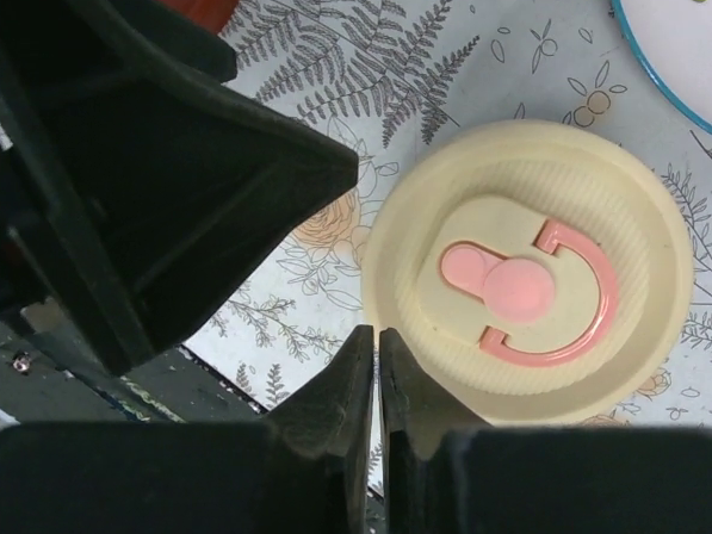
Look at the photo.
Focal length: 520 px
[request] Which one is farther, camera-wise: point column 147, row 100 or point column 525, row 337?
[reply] Point column 525, row 337.
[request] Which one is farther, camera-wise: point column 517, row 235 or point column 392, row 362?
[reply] Point column 517, row 235.
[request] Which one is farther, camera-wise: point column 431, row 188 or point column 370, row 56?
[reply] Point column 370, row 56.
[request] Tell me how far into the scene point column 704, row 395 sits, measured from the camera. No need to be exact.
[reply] 244mm.
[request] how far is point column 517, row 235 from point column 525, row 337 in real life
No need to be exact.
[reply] 39mm.
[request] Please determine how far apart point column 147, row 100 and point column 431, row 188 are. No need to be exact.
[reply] 104mm.
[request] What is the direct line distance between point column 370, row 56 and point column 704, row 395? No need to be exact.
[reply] 228mm.
